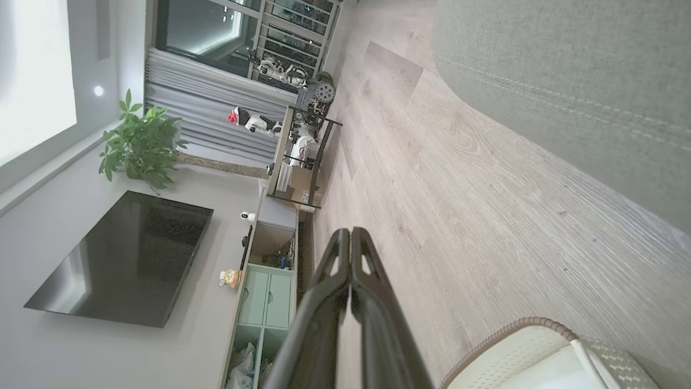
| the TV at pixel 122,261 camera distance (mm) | 2032 |
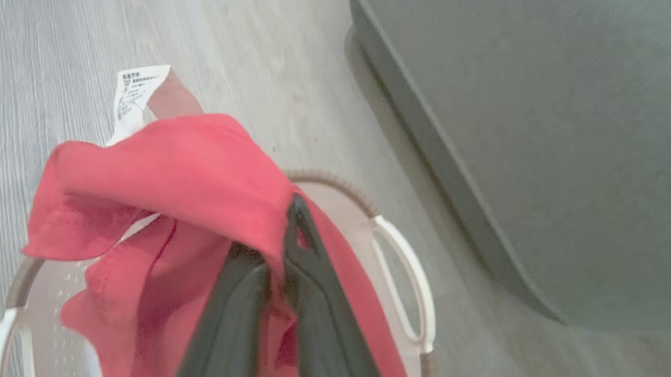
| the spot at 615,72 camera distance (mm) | 283 |
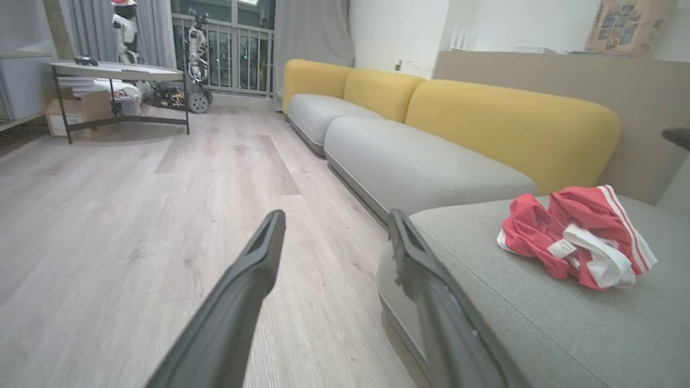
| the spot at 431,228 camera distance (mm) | 591 |
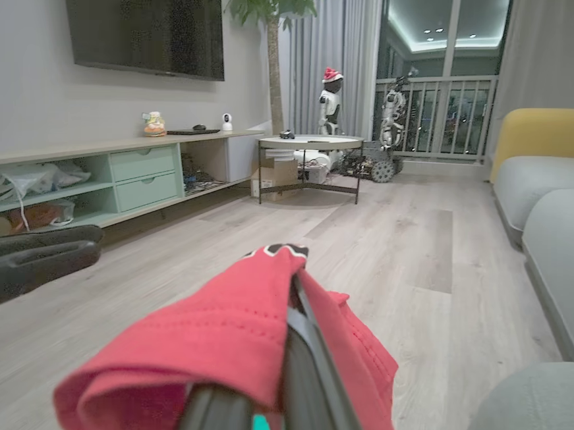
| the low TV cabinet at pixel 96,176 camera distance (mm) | 1596 |
